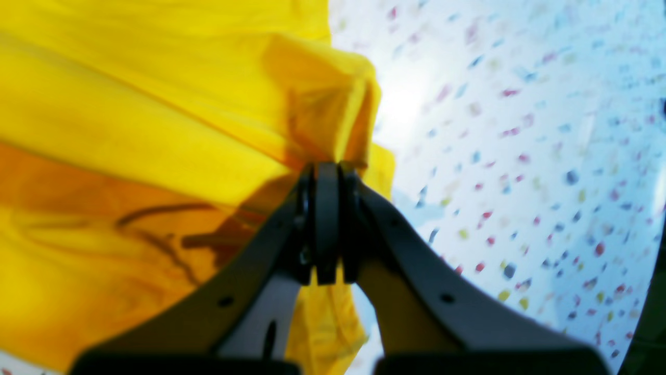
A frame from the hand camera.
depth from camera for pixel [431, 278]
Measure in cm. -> 6.3cm
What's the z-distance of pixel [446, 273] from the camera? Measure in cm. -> 6.4cm
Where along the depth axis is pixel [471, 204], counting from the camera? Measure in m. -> 0.250m
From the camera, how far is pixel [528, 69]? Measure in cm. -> 25.7cm
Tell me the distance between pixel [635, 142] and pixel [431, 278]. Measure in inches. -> 16.2in
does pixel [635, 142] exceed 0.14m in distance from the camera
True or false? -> True
